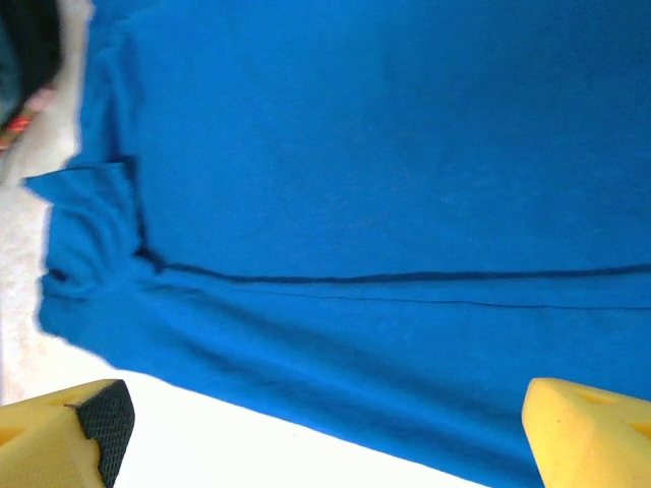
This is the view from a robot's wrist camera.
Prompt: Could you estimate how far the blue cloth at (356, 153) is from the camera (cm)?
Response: The blue cloth at (356, 153) sits about 23.4 centimetres away.

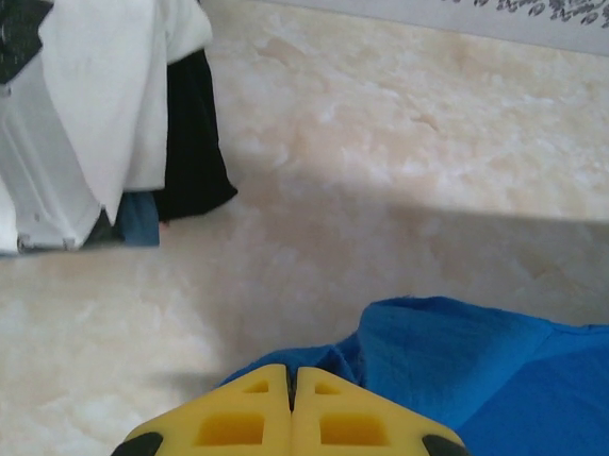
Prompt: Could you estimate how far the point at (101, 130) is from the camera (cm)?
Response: The point at (101, 130) sits about 22.7 centimetres away.

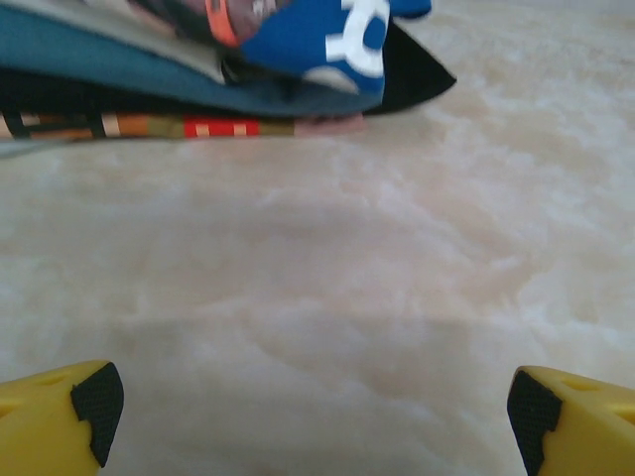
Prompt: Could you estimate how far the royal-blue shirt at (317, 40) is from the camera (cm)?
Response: The royal-blue shirt at (317, 40) sits about 13.8 centimetres away.

